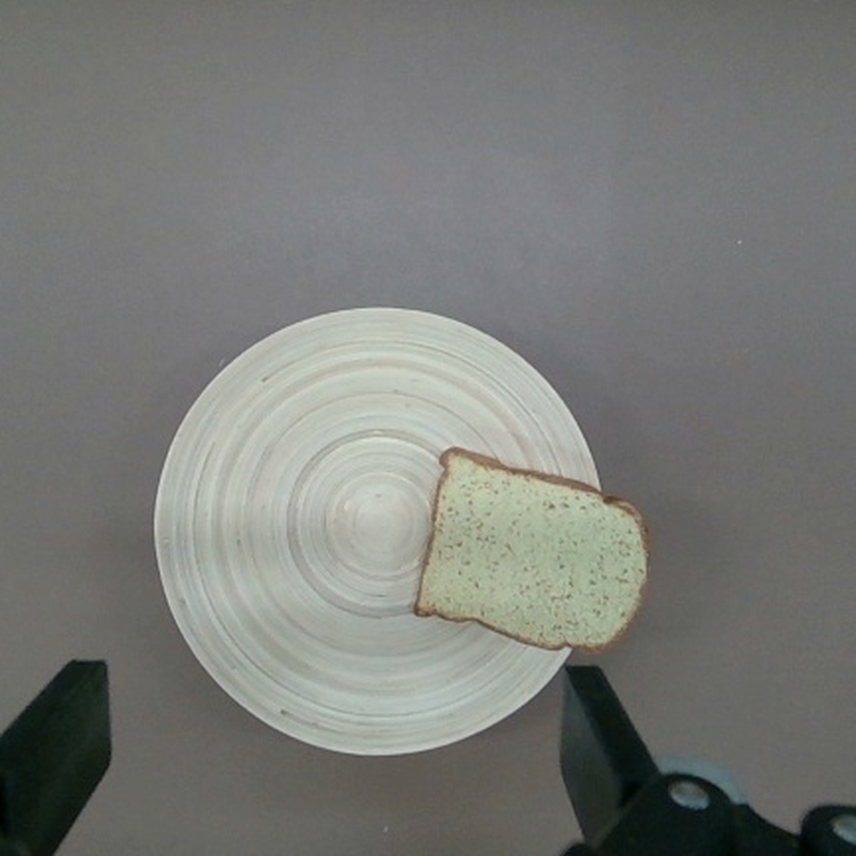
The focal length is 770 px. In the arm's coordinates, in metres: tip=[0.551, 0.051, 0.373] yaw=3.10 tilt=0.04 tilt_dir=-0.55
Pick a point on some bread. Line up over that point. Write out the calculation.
Bread: pixel (536, 558)
Spot straight below the gripper: (392, 443)
Offset right in the image ~ 0.094 m
Offset up in the image ~ -0.070 m
Image right, in the arm's axes = (cos(yaw), sin(yaw)) = (cos(3.10), sin(3.10)) = (-0.999, 0.042)
Image up, in the arm's axes = (-sin(yaw), cos(yaw)) = (-0.042, -0.999)
Move = offset right * image right + offset up * image up = 0.094 * (-0.999, 0.042) + (-0.070) * (-0.042, -0.999) = (-0.091, 0.074) m
Goal = tip + move = (0.551, 0.051) + (-0.091, 0.074) = (0.460, 0.125) m
Length of the move = sqrt((-0.091)**2 + 0.074**2) = 0.117 m
Lined up to begin with (within 0.02 m)? 0.117 >= 0.02, so no
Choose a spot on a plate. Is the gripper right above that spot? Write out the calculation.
Plate: pixel (299, 475)
Spot straight below the gripper: (392, 443)
Offset right in the image ~ -0.064 m
Offset up in the image ~ -0.022 m
Image right, in the arm's axes = (cos(yaw), sin(yaw)) = (cos(3.10), sin(3.10)) = (-0.999, 0.042)
Image up, in the arm's axes = (-sin(yaw), cos(yaw)) = (-0.042, -0.999)
Move = offset right * image right + offset up * image up = -0.064 * (-0.999, 0.042) + (-0.022) * (-0.042, -0.999) = (0.065, 0.019) m
Goal = tip + move = (0.551, 0.051) + (0.065, 0.019) = (0.616, 0.070) m
Length of the move = sqrt(0.065**2 + 0.019**2) = 0.068 m
Lined up (within 0.02 m)? 0.068 >= 0.02, so no
